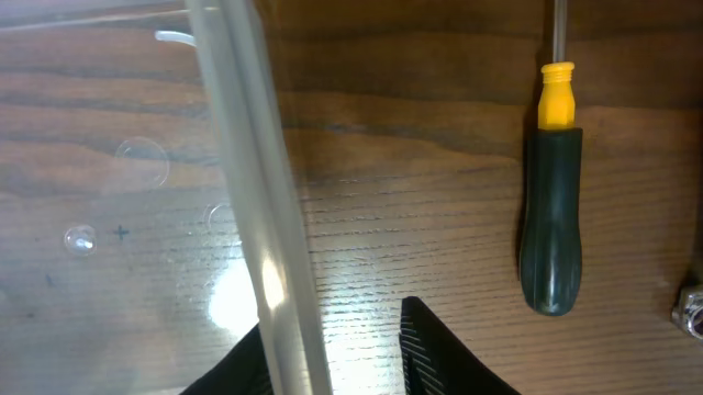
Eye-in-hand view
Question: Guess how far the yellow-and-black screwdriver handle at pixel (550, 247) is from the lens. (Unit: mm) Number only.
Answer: 138

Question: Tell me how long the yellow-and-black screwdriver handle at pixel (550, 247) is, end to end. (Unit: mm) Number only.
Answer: 98

